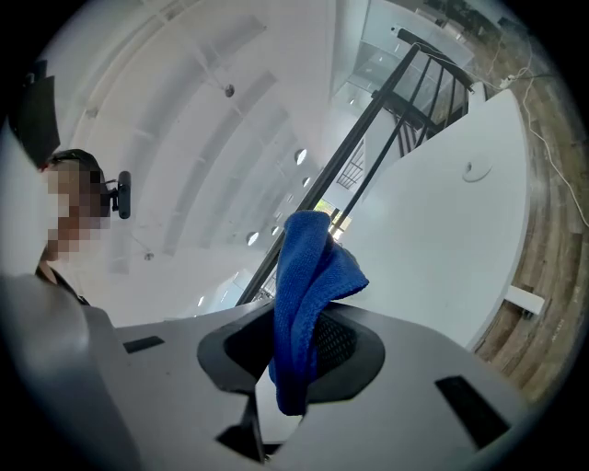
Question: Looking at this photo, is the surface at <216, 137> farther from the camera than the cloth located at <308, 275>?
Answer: yes

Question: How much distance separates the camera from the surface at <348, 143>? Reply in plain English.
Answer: Roughly 69 cm from the viewpoint.

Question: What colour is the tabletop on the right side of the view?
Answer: The tabletop is white.

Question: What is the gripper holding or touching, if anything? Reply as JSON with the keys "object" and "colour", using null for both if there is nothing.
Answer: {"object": "cloth", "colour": "blue"}

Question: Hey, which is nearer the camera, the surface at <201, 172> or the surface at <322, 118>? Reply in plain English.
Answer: The surface at <201, 172>.

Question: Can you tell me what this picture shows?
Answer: A fisheye view from a gripper shows a blue cloth in front of the camera, with a white table, a dark railing, a wooden-looking floor and a person with a blurred face in a bright room.

